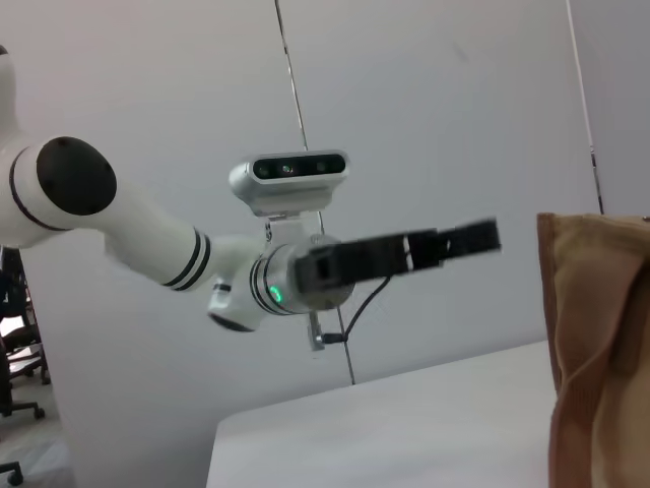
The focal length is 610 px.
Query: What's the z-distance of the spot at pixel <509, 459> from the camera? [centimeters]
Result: about 56.4 cm
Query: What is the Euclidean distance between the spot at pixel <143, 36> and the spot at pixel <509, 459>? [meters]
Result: about 0.671 m
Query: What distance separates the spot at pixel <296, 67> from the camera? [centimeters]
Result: about 83.8 cm
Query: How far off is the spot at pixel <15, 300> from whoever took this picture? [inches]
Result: about 119.8 in
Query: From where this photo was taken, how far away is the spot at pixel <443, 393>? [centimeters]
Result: about 75.9 cm
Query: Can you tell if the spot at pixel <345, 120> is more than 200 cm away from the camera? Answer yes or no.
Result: no
